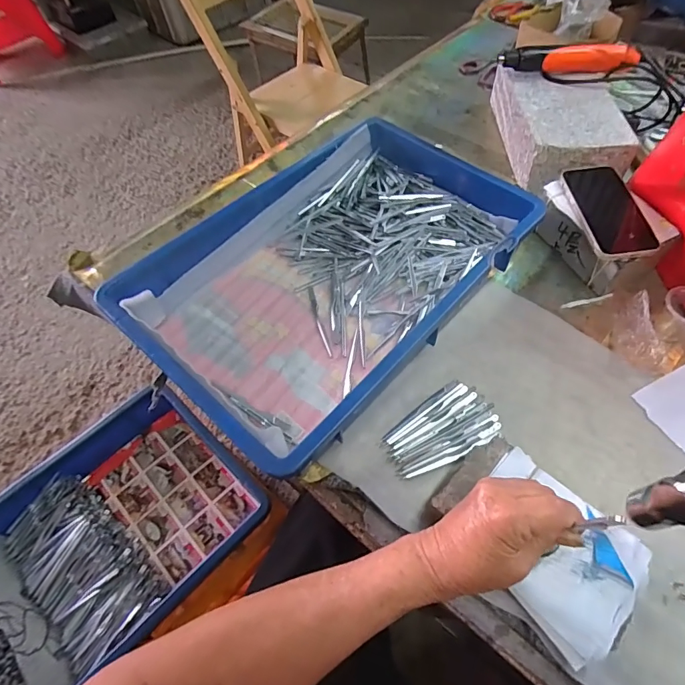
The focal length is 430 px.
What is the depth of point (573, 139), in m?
0.619
